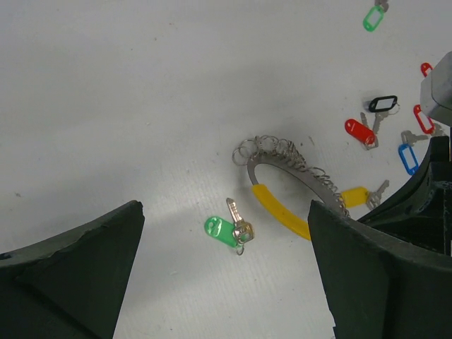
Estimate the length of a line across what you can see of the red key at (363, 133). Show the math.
Real size ≈ 5.0 cm
Edge pixels: (345, 121), (374, 141)
Size in pixels = √((374 − 345)² + (141 − 121)²) = 35 px
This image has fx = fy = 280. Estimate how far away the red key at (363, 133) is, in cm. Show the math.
Distance from the camera = focal length × real size / size in pixels = 280 × 5.0 / 35 = 40.0 cm
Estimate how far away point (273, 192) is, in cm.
32.7
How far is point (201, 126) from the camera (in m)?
0.31
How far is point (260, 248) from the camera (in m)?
0.31
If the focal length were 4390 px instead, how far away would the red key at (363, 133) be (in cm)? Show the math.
Distance from the camera = focal length × real size / size in pixels = 4390 × 5.0 / 35 = 627.1 cm
